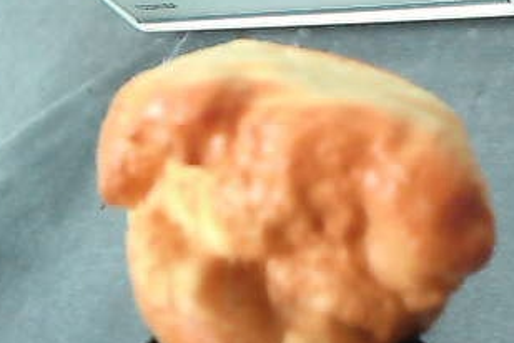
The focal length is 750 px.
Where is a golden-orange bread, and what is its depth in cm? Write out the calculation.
Position in the image: (303, 188)
Edge pixels: (110, 109), (432, 320)
Size in pixels = √((432 - 110)² + (320 - 109)²) = 385 px
True size ≈ 4.5 cm
Depth = focal length × true size / size in pixels = 750 × 4.5 / 385 = 8.8 cm
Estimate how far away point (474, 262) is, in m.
0.084
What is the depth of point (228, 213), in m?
0.082
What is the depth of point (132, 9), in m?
0.560
